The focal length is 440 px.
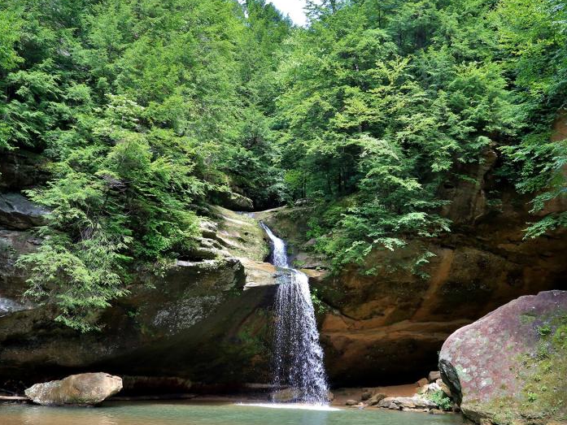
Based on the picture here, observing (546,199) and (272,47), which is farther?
(272,47)

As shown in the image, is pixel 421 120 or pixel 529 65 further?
pixel 421 120

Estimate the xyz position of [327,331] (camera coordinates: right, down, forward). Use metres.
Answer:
(1.55, 4.12, 15.23)

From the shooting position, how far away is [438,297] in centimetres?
1505

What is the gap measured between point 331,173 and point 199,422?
11.2m

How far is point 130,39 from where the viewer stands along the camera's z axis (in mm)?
17259

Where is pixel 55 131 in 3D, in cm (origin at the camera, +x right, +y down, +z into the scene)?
(-641, -231, 1261)

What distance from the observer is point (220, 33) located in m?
23.2

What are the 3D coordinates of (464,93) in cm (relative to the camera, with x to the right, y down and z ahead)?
(625, -411, 1463)

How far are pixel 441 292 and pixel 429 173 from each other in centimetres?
415

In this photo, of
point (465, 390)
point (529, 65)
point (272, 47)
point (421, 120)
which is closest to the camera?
point (465, 390)

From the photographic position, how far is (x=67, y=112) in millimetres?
12997

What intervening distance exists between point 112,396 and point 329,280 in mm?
7332

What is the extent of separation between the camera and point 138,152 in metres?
11.8

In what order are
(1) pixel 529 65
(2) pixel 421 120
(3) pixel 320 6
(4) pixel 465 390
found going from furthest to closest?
(3) pixel 320 6, (2) pixel 421 120, (1) pixel 529 65, (4) pixel 465 390

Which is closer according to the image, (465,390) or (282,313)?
(465,390)

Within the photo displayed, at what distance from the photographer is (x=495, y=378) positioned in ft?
29.6

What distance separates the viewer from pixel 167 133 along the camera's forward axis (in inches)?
516

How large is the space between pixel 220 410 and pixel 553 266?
11.8 metres

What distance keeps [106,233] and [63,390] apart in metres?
3.86

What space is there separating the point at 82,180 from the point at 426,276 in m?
10.7

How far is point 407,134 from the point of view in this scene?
1413cm

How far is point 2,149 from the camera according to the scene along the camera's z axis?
12185 mm
